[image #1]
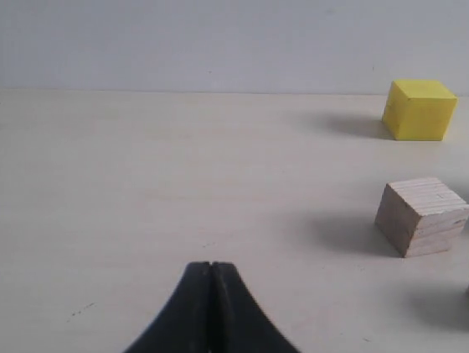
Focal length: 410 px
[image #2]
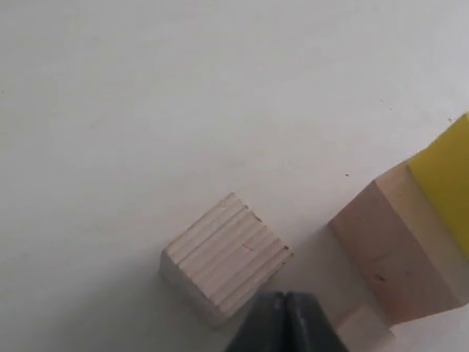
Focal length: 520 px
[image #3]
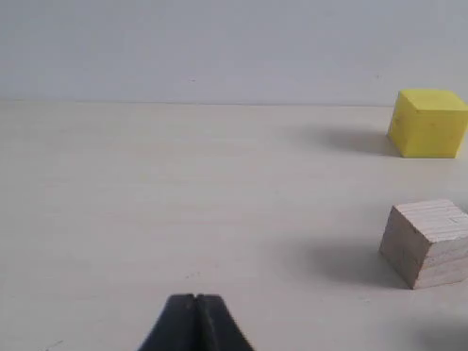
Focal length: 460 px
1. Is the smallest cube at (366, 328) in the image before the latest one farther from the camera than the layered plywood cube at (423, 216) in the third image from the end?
No.
